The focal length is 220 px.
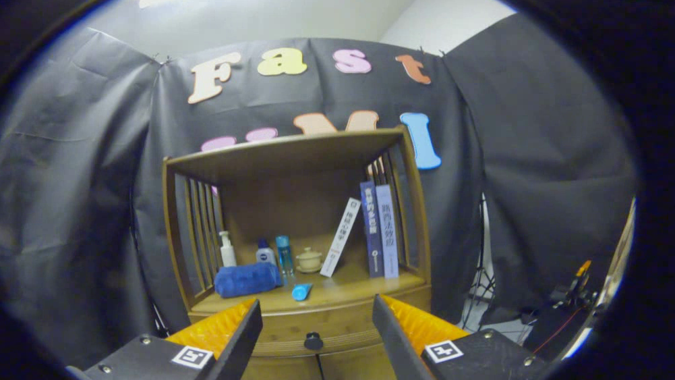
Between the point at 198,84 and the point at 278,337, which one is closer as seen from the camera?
the point at 278,337

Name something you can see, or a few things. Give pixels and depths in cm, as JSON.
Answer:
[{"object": "dark round knob", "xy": [313, 341], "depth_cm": 33.8}, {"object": "blue pouch", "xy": [247, 279], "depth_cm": 45.5}, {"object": "lidded cup", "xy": [309, 260], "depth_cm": 62.5}, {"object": "wooden cabinet", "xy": [312, 369], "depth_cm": 34.2}, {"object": "white pump bottle", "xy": [227, 250], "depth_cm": 59.8}, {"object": "small blue tube", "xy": [301, 291], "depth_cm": 41.8}]

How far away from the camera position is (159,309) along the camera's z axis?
1.659ft

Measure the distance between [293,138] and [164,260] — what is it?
0.687 meters

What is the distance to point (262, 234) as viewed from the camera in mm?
716

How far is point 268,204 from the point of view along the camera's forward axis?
0.741 metres

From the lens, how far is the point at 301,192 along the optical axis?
76.9 cm

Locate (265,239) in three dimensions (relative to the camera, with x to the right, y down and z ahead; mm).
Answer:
(-230, 181, 663)

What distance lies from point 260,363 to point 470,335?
50.8 cm

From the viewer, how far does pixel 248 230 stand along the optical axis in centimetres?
71.0

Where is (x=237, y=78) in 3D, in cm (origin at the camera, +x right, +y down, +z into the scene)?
(-45.4, -63.3, 85.4)

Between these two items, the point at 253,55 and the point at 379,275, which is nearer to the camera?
the point at 379,275

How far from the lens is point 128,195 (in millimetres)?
548

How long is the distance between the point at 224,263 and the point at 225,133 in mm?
579

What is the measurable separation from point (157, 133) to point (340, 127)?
2.608 ft

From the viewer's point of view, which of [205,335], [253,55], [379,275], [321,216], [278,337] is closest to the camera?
[205,335]

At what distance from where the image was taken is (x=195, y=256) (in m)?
0.441

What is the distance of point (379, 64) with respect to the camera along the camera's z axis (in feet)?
3.427
